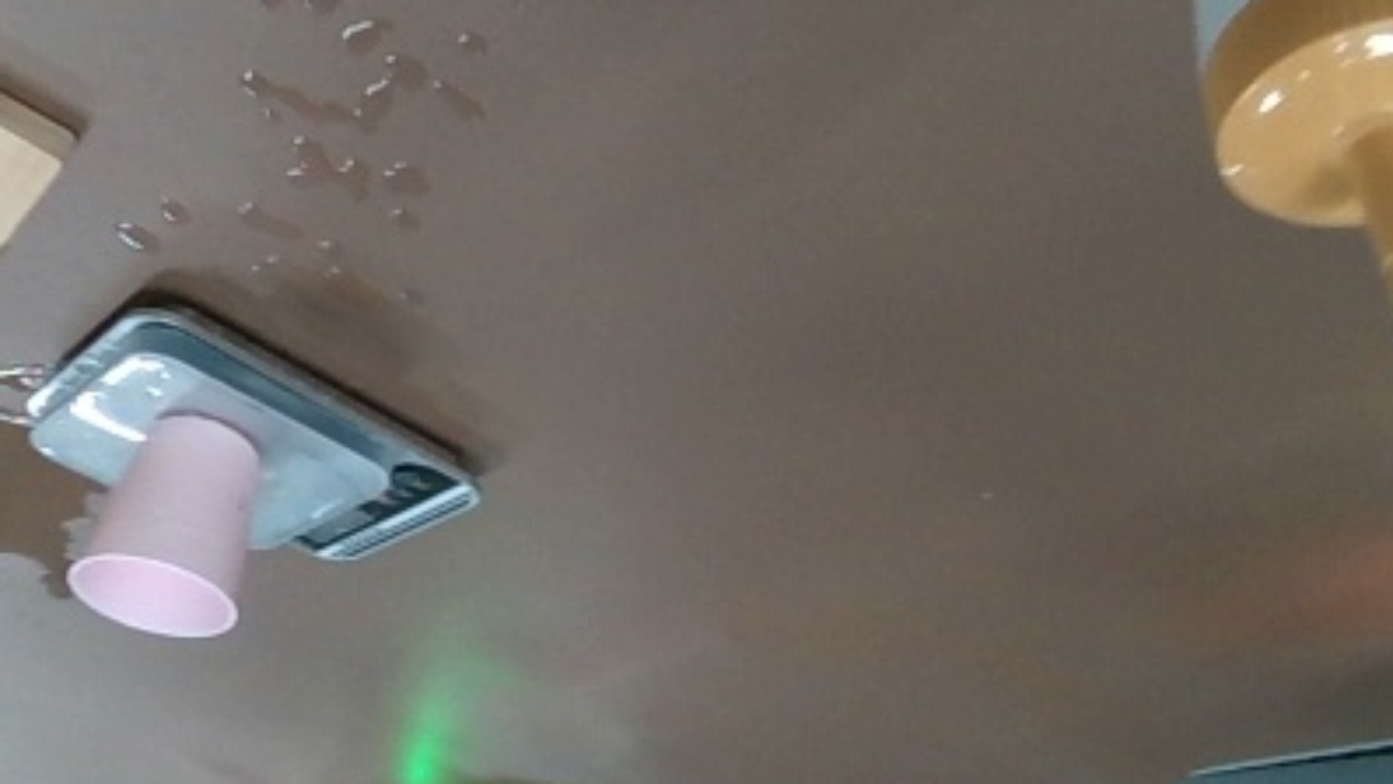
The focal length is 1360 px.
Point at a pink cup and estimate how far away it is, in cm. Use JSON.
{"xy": [162, 558], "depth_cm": 58.2}
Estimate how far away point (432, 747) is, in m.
1.14
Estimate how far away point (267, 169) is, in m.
0.55
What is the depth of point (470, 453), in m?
0.71
